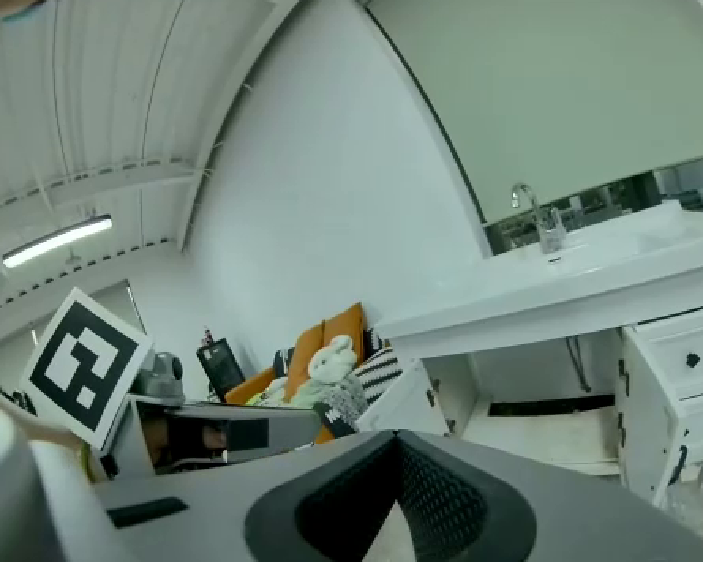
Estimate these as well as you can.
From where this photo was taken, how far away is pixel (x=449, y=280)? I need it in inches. 39.1 in
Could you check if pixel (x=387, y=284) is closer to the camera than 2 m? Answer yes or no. yes
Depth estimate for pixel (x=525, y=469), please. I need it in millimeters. 49 mm
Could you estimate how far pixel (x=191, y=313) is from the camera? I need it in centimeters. 364.8 cm
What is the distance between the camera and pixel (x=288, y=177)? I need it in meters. 1.622 m
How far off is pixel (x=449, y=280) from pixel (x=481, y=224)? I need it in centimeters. 32.4 cm
